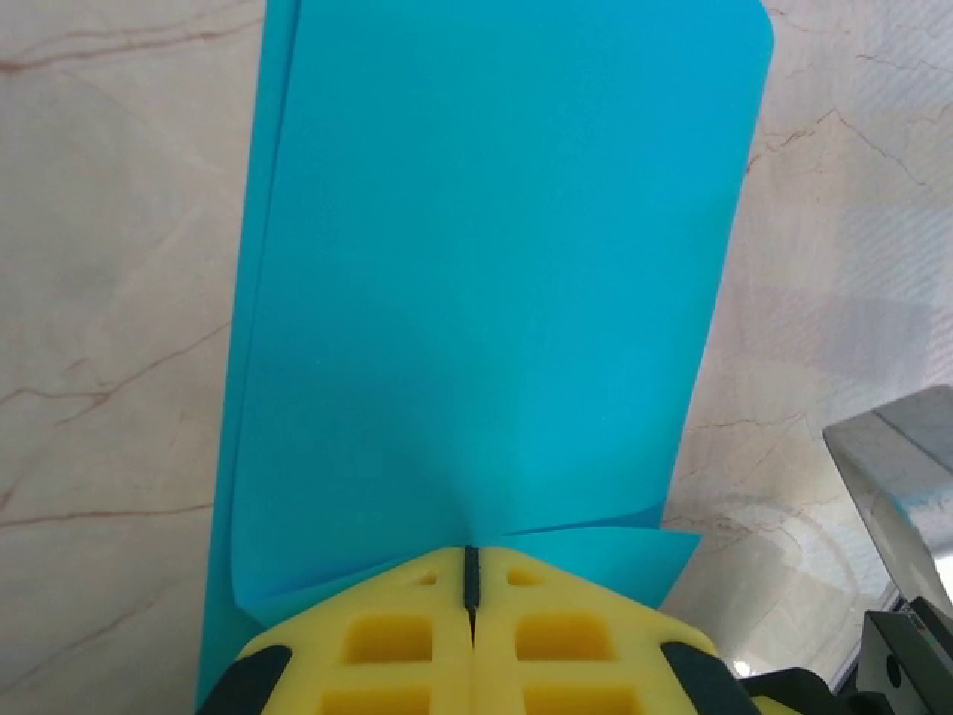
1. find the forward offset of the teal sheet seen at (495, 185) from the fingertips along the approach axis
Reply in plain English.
The forward distance from the fingertips along the approach axis to the teal sheet seen at (495, 185) is 1.7 cm.
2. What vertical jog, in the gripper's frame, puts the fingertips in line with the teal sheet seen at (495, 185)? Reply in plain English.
In the tool frame, the vertical correction needed to align with the teal sheet seen at (495, 185) is 5.8 cm up.
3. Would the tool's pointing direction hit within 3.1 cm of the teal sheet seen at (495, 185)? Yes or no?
no
